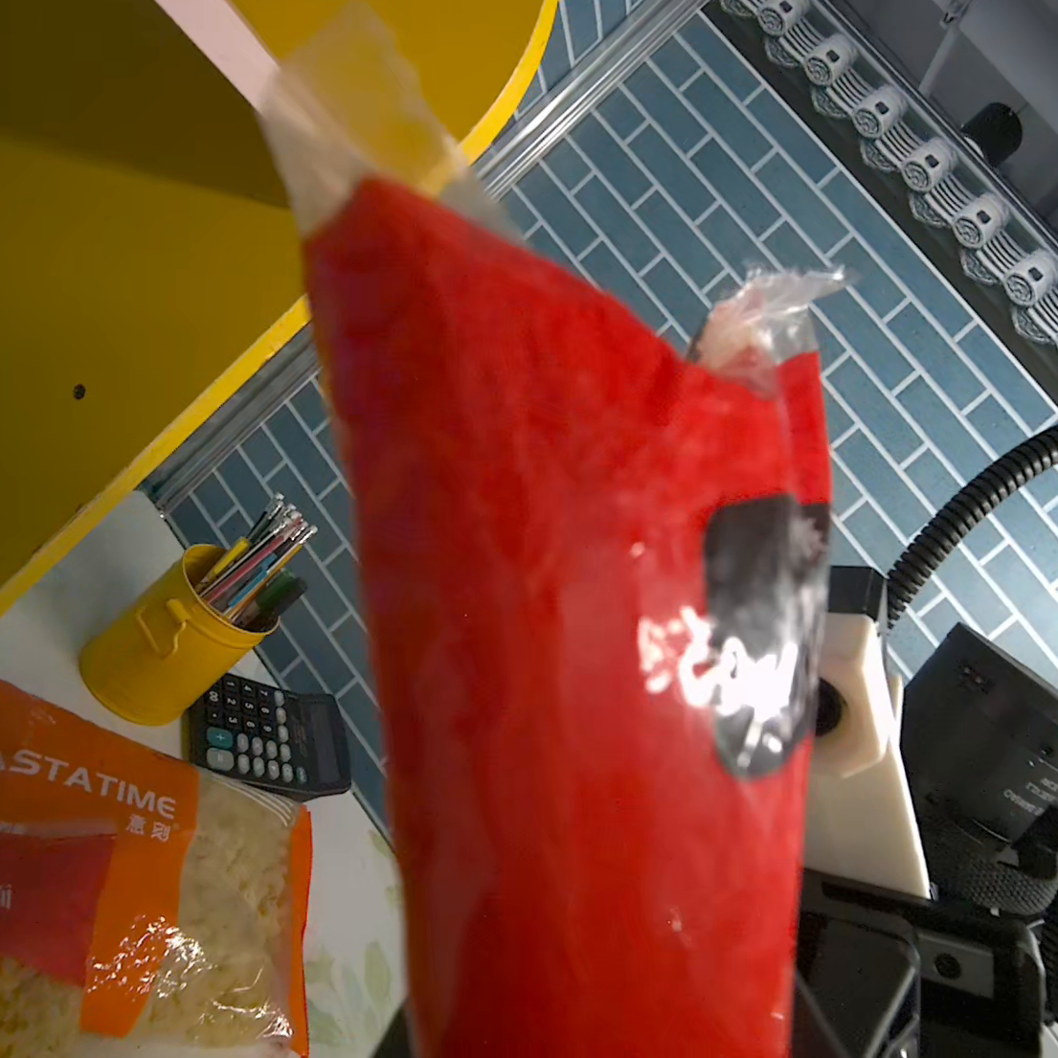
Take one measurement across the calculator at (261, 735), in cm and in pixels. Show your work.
Physical size: about 15.2 cm
Opposite edges: (185, 719), (348, 755)
Apparent size = sqrt((348 - 185)^2 + (755 - 719)^2) = 167 px
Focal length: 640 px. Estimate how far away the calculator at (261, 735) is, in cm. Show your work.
Distance = focal length * physical size / apparent size = 640 * 15.2 / 167 = 58.3 cm
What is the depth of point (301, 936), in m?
0.500
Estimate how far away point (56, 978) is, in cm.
30.8
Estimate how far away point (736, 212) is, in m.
0.733
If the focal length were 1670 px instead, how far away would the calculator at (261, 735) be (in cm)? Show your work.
Distance = focal length * physical size / apparent size = 1670 * 15.2 / 167 = 152.0 cm
